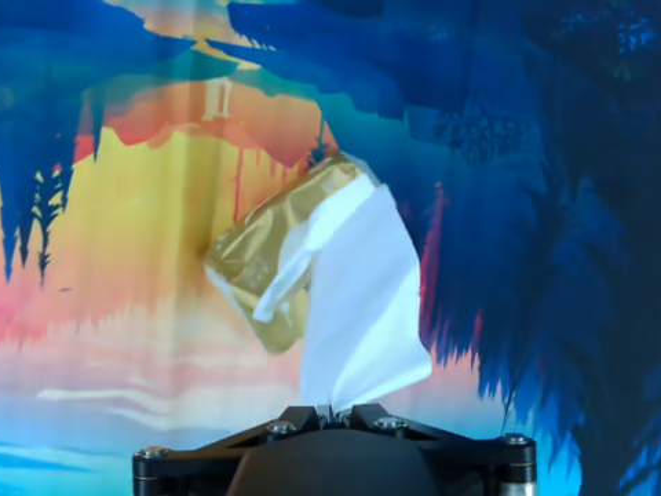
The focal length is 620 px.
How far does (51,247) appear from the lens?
1.497 ft

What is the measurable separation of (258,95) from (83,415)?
0.915 ft

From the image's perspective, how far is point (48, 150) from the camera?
44.3 centimetres

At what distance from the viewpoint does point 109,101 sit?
0.440 m

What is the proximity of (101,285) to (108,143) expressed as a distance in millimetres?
105

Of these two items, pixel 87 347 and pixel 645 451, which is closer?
pixel 87 347

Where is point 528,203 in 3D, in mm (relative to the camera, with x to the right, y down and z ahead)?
(156, -35, 491)

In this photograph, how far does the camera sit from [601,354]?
0.526 metres

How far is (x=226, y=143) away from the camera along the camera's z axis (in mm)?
455

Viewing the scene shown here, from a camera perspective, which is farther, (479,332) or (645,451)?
(645,451)

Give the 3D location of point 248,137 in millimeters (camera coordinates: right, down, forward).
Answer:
(-60, -81, 456)

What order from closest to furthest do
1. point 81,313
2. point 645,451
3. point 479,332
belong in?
1. point 81,313
2. point 479,332
3. point 645,451

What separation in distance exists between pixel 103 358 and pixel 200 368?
0.072 m

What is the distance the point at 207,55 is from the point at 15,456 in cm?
33.9

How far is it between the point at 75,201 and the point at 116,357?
12.1cm

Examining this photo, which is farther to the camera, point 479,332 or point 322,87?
point 479,332

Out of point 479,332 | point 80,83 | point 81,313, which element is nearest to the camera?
point 80,83

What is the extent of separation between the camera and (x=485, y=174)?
0.482 m

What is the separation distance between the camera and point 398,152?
1.542 ft

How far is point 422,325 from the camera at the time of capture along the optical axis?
0.503 meters

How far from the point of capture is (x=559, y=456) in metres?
0.542

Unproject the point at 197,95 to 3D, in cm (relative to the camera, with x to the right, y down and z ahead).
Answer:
(-9.4, -10.8, 44.5)

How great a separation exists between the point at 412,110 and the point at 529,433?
29.3 cm
